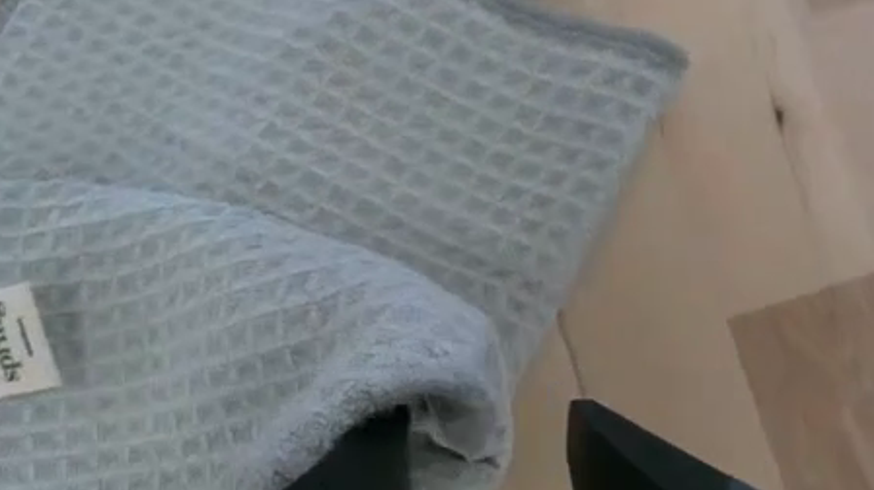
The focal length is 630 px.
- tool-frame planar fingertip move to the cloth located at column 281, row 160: 4.9 centimeters to the left and 3.9 centimeters up
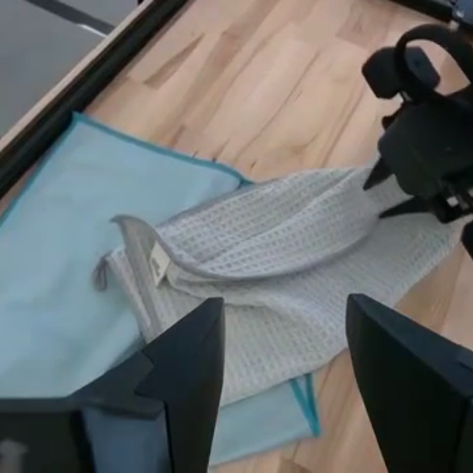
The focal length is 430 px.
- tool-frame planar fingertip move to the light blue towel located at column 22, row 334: 18.6 centimeters to the left and 12.8 centimeters down
